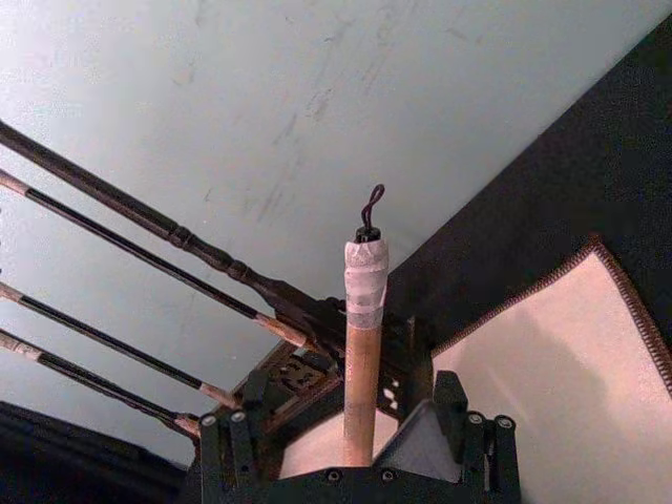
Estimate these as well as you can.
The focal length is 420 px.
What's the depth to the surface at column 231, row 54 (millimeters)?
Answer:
351mm
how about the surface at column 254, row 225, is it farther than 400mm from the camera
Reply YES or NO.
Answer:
YES
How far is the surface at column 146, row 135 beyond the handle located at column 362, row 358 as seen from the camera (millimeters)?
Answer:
266mm
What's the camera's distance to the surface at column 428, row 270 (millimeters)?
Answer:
400mm
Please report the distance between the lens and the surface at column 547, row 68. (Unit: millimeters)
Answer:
317mm
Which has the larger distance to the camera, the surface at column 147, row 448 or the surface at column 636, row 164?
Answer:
the surface at column 147, row 448
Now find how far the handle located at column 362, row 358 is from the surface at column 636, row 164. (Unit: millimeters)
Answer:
208mm
